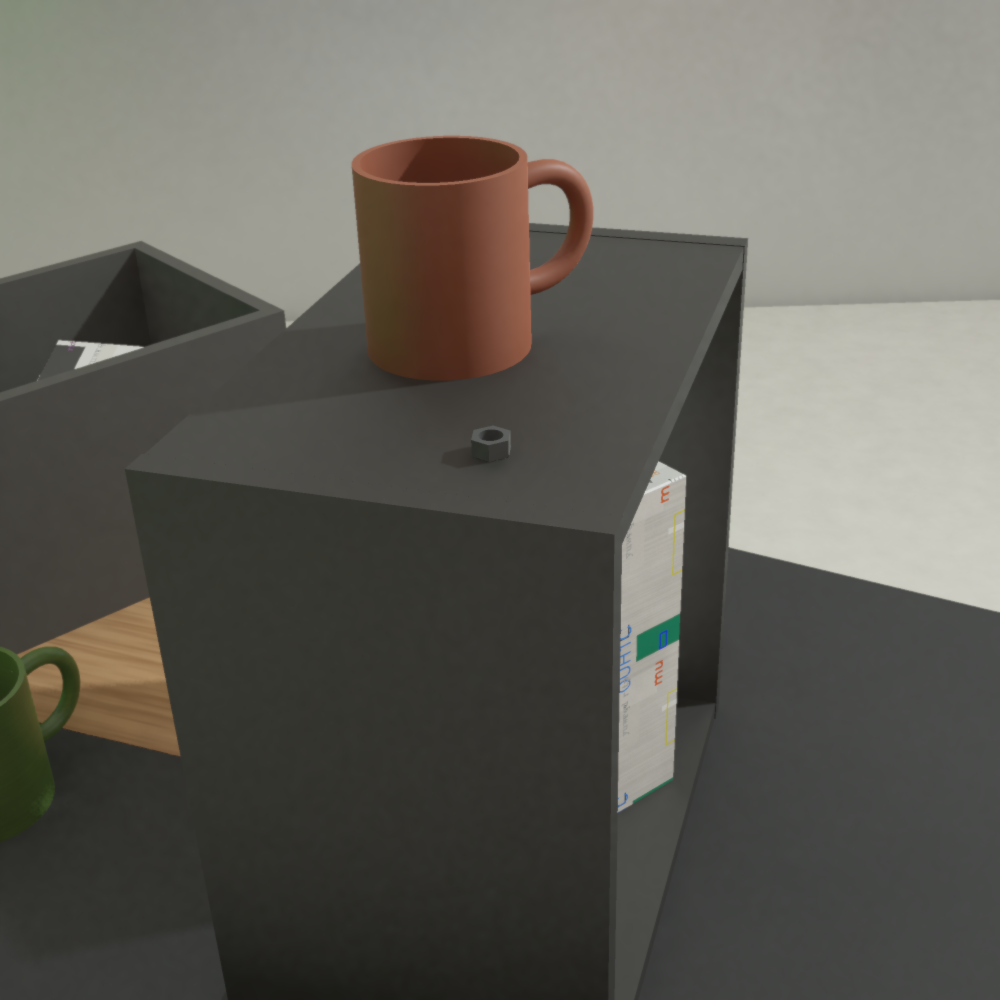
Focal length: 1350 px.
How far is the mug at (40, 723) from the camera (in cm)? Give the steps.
Real span ≈ 9.1 cm
Opposite edges: (40, 648), (40, 817)
Apparent span = 817 − 648 = 169 px
Distance from the camera = focal length × real span / apparent span = 1350 × 9.1 / 169 = 72.7 cm
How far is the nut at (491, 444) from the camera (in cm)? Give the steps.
Real span ≈ 1.3 cm
Opposite edges: (471, 444), (510, 444)
Apparent span = 510 − 471 = 39 px
Distance from the camera = focal length × real span / apparent span = 1350 × 1.3 / 39 = 45.0 cm
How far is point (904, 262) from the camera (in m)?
3.690
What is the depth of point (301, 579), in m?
0.465
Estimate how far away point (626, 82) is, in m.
3.446
